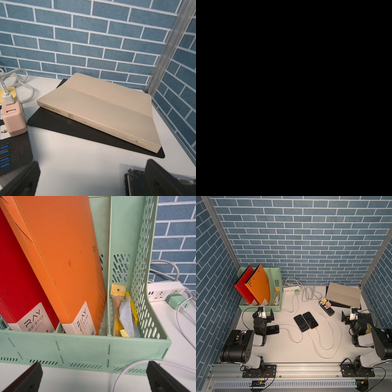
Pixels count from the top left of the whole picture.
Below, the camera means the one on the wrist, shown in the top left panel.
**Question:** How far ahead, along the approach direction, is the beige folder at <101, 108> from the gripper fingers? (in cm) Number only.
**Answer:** 19.9

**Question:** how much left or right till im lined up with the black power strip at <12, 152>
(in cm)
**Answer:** left by 11.6

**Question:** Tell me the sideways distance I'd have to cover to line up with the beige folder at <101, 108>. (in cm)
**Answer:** right by 3.3

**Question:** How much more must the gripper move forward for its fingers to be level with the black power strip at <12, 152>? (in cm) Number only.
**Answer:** 5.3

